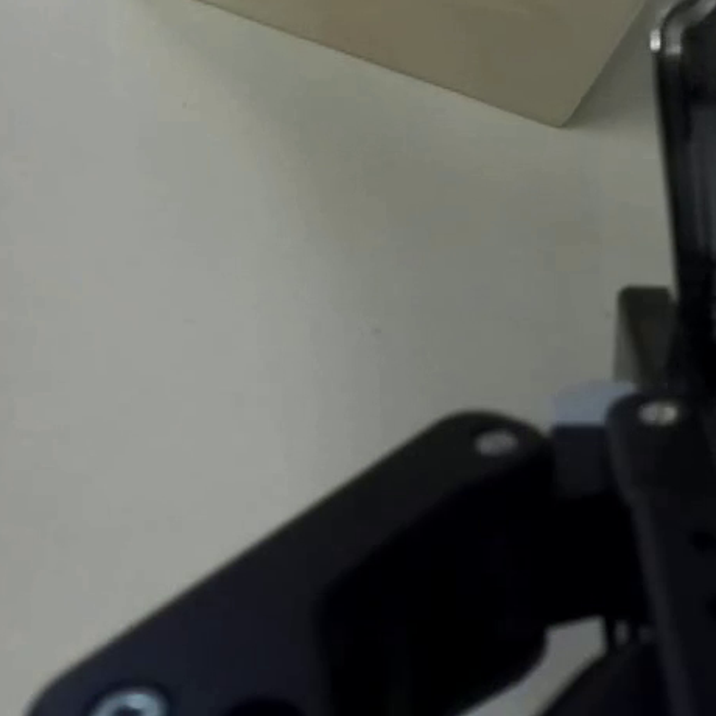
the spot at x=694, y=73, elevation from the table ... 14 cm.
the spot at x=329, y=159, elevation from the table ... 0 cm.
